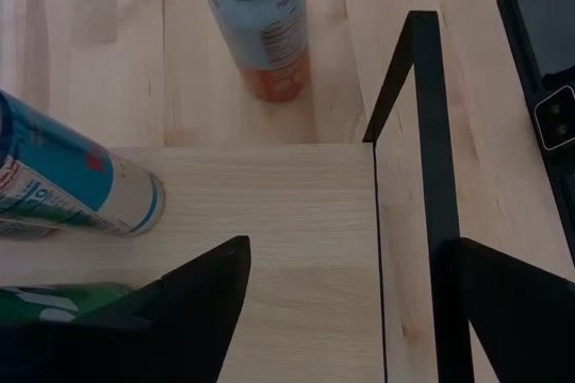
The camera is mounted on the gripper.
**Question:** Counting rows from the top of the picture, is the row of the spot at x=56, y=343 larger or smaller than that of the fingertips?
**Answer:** Larger.

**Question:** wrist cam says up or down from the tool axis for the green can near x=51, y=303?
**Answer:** Down.

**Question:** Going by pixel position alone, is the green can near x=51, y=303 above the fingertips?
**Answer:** No.

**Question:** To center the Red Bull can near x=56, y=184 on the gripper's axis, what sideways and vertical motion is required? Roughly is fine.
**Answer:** 134 mm left / 6 mm up.

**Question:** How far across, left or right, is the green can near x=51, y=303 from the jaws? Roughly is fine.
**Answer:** 135 mm left.

